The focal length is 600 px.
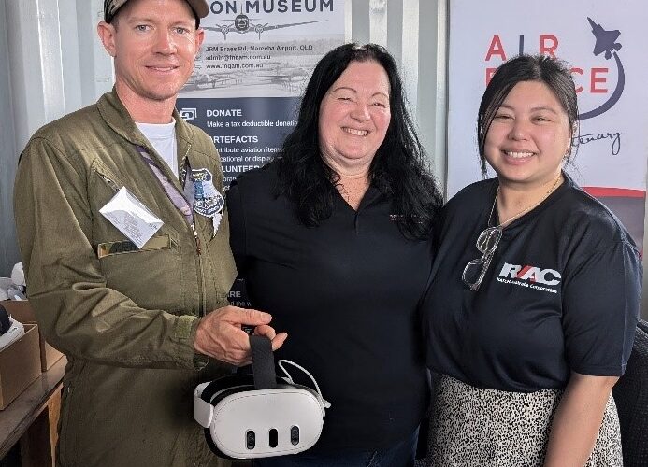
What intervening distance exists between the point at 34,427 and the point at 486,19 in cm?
229

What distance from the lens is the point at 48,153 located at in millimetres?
1270

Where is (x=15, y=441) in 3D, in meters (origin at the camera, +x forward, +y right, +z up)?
(1.70, -0.88, -0.59)

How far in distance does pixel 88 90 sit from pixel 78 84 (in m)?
0.04

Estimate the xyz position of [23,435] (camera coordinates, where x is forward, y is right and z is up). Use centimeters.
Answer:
(210, -106, -71)

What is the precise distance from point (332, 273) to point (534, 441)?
60 cm

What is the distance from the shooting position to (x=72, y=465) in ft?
4.74

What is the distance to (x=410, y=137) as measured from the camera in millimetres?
1751

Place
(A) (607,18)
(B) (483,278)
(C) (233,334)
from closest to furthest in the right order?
(C) (233,334)
(B) (483,278)
(A) (607,18)

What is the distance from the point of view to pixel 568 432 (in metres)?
1.28

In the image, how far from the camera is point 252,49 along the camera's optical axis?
2.42 meters

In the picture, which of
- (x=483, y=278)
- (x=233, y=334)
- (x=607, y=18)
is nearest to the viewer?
(x=233, y=334)

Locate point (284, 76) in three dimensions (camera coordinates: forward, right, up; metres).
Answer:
(2.43, -0.16, 0.64)

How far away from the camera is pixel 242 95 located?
2.47 meters

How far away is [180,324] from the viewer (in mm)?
1234

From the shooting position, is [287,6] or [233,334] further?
[287,6]

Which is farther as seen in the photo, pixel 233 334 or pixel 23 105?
pixel 23 105

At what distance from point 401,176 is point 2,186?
1.76 m

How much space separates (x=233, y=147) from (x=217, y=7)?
56 cm

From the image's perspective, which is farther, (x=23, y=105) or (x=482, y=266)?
(x=23, y=105)

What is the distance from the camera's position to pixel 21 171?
126 cm

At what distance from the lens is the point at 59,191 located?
4.07 feet

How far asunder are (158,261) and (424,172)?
813 millimetres
